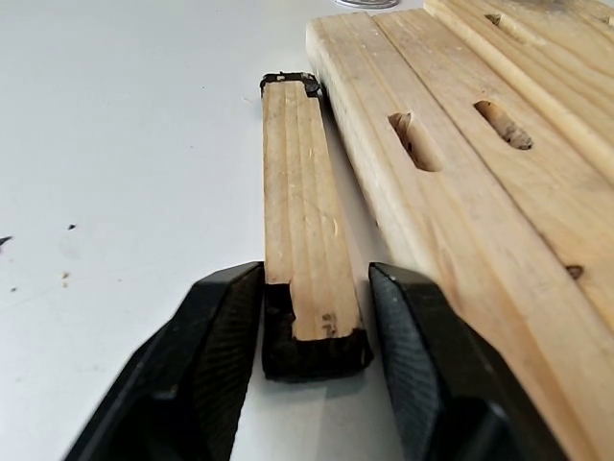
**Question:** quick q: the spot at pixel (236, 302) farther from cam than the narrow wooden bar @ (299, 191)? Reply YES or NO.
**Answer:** NO

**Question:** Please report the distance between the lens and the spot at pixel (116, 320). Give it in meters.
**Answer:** ~0.089 m

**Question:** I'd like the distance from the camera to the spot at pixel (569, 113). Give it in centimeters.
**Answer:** ~11.0 cm

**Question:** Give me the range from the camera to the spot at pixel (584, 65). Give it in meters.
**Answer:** ~0.130 m

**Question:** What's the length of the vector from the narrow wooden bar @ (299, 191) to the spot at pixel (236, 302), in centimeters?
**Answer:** ~5.2 cm

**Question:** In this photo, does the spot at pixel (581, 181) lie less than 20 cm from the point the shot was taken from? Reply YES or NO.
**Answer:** YES

